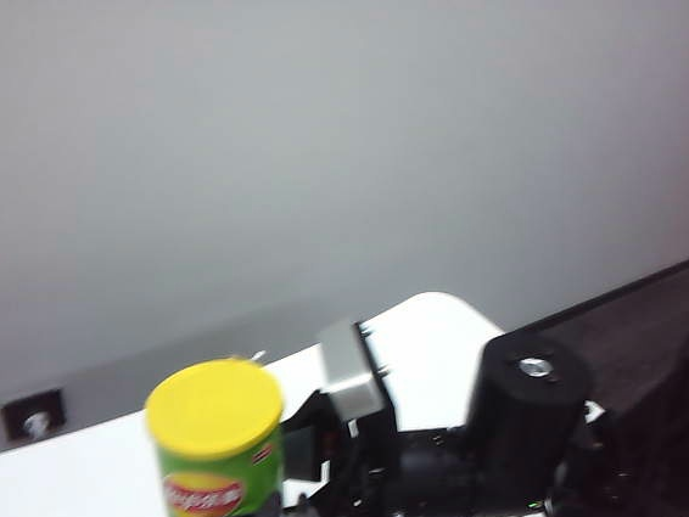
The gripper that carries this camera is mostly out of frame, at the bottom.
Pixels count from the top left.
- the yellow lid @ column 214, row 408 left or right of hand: Left.
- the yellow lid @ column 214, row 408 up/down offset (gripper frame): Down by 113 millimeters.
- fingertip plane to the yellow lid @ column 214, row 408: 158 millimeters.
